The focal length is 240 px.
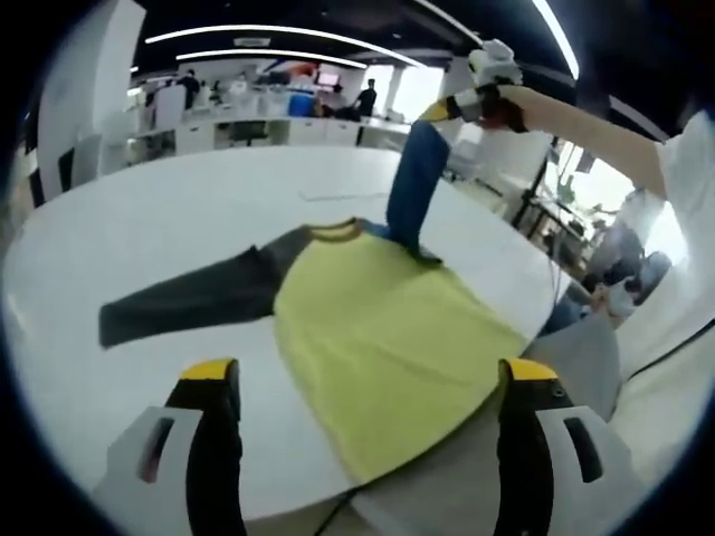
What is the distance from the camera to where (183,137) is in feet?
4.822

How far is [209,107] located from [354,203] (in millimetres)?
5235

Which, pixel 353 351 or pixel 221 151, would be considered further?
pixel 221 151

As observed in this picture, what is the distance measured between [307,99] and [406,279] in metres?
2.451

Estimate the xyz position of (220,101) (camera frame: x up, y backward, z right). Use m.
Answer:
(3.385, -3.415, -3.085)

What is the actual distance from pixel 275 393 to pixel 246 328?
98 millimetres

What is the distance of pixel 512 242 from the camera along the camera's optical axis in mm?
695

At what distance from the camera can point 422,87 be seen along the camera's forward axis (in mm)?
5186

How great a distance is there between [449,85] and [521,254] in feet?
14.808

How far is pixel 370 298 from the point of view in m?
0.367

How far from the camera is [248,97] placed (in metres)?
1.647

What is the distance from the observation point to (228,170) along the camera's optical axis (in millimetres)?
659

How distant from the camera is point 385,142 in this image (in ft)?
7.612

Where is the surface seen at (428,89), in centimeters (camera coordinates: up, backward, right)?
(468.4, -507.2, 167.9)

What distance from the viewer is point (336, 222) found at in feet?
1.727

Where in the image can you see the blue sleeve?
[411,190]

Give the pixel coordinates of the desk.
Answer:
(168, 212)

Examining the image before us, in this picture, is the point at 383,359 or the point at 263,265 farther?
the point at 263,265

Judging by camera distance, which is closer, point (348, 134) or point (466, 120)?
point (466, 120)

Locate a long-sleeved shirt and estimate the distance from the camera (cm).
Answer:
(369, 323), 33.0 cm
